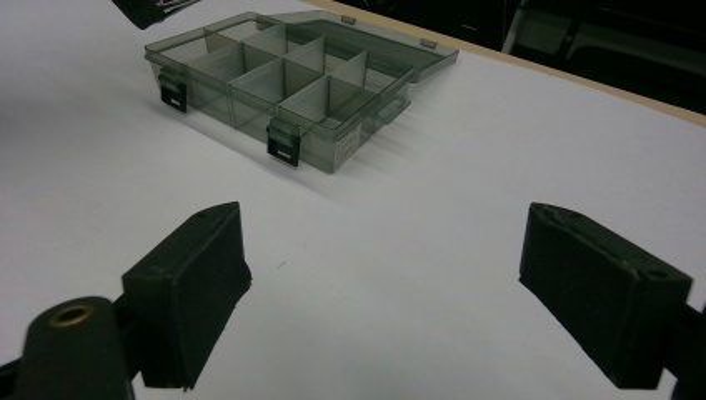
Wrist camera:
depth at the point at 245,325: 18.1 centimeters
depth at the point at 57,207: 22.4 centimeters
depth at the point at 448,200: 25.8 centimeters
